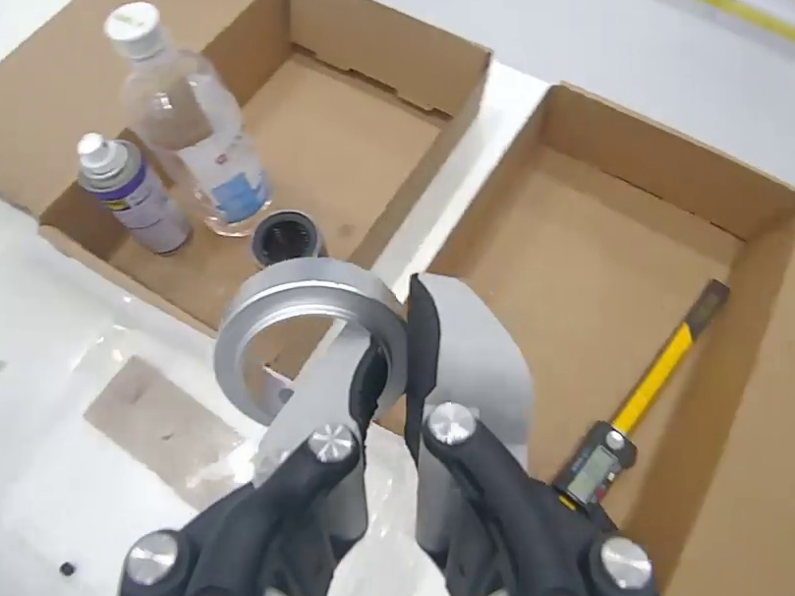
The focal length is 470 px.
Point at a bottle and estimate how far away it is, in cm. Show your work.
Position in the image: (180, 104)
Opposite edges: (151, 145), (226, 87)
Span in the image = √((226 − 151)² + (145 − 87)²) = 95 px
Real span ≈ 6.0 cm
Distance = focal length × real span ÷ span in the image = 470 × 6.0 ÷ 95 = 29.7 cm
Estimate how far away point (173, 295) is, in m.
0.384
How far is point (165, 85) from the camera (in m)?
0.267
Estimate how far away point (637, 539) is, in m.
0.303
